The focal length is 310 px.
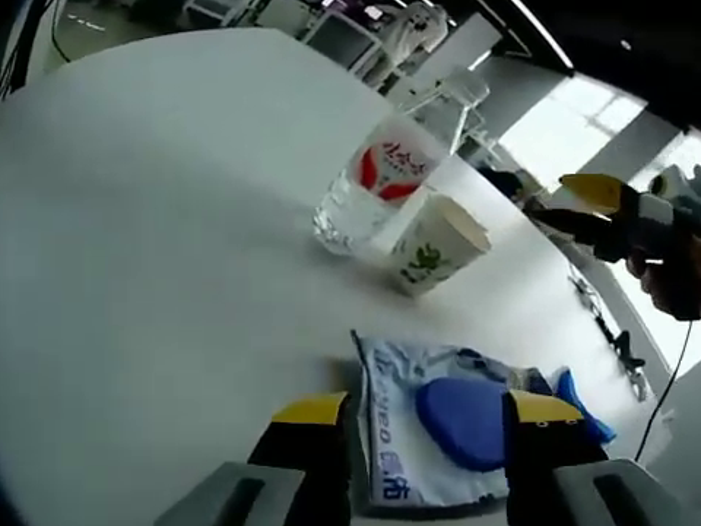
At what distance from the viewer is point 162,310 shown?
5.53 inches

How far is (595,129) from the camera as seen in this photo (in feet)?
8.18

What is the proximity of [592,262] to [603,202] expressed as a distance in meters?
2.69

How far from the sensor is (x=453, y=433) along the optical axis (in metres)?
0.17

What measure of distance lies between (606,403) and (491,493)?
520 millimetres

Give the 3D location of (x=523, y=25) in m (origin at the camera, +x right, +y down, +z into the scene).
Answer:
(2.449, -3.837, 3.238)

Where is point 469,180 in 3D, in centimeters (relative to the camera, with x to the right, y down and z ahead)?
(35.9, -25.8, 87.8)

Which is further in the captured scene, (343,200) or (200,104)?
(200,104)

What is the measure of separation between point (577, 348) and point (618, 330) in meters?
1.25

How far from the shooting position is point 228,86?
345mm

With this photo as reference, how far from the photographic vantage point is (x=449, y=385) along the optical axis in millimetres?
197

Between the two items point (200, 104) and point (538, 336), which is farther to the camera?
point (538, 336)

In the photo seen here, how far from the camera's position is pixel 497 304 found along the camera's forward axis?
38.9cm

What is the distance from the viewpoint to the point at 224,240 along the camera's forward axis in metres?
0.20

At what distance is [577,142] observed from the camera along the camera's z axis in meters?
2.69

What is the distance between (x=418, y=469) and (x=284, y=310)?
12.3 cm

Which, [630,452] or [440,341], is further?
[630,452]

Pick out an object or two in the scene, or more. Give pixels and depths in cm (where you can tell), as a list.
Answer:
- white table (139,241)
- paper cup (437,244): 24.3 cm
- clear water bottle (381,184)
